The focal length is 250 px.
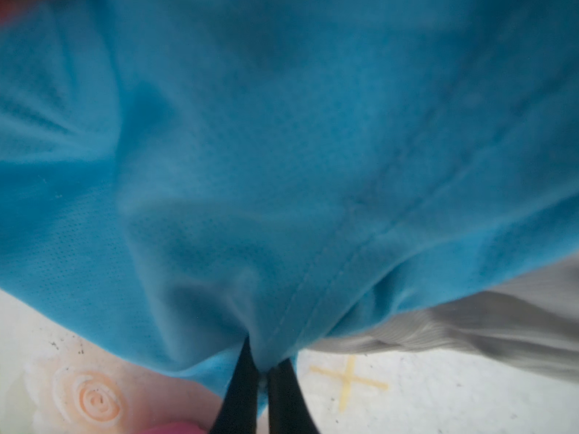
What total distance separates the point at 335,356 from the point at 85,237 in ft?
0.369

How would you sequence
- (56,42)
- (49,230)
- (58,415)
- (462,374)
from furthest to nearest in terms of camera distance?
1. (58,415)
2. (462,374)
3. (49,230)
4. (56,42)

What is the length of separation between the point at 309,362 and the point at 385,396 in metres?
0.034

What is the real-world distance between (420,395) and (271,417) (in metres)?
0.079

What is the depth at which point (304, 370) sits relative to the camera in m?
0.116

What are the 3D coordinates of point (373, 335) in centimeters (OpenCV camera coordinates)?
(3.1, 4.2, 9.8)

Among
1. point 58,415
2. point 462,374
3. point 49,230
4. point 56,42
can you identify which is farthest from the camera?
point 58,415

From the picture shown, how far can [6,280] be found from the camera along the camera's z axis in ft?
0.274

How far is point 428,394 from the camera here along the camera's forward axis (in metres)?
0.112

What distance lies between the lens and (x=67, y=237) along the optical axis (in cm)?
8.5

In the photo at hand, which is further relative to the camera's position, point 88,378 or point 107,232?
point 88,378

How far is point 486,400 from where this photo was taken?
0.362 ft

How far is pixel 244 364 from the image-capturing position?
0.250 feet

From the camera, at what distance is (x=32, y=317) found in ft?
0.412

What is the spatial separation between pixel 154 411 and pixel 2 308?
104mm

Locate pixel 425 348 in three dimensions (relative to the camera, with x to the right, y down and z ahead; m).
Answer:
(0.051, 0.047, 0.101)

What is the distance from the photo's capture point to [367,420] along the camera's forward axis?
117 millimetres

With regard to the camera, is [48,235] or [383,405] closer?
[48,235]

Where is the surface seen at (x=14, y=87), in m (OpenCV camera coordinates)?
(-0.070, -0.031, 0.055)

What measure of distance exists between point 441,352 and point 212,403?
10.8 centimetres

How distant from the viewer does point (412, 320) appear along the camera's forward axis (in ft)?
0.302

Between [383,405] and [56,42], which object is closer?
[56,42]

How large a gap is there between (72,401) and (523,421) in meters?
0.220
